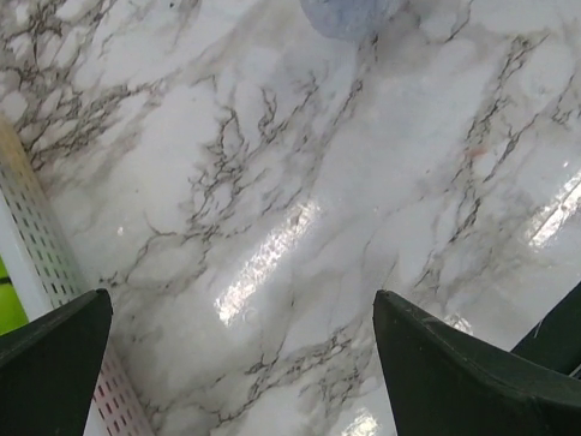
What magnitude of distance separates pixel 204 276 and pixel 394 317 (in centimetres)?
19.9

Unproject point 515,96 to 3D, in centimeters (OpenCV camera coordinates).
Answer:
(13.0, -7.0, 28.4)

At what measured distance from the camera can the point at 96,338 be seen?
0.13 m

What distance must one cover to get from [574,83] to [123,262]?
0.980 feet

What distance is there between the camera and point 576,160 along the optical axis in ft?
0.91

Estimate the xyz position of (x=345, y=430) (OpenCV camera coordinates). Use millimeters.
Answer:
(34, 132, 288)

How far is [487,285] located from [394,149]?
0.319 ft

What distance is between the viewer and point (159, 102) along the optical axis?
0.32m

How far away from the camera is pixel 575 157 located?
0.28 metres

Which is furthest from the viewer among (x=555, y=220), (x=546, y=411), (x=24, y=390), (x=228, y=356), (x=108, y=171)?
(x=108, y=171)

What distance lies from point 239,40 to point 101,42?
0.10 m

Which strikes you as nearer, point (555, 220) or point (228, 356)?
point (555, 220)

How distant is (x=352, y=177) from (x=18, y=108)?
247mm

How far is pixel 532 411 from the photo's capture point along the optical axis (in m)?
0.06

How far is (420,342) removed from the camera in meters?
0.11

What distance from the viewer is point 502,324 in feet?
0.91

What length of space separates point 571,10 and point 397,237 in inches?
6.35

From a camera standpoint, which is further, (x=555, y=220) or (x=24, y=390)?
(x=555, y=220)

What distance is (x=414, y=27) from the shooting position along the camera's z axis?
0.969 feet

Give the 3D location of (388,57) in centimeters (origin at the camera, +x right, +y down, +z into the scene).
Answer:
(5.9, -9.8, 29.7)

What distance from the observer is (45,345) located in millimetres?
102

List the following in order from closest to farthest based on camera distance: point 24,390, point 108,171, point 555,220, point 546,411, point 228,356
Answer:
point 546,411
point 24,390
point 555,220
point 228,356
point 108,171

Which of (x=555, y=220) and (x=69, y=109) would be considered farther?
(x=69, y=109)
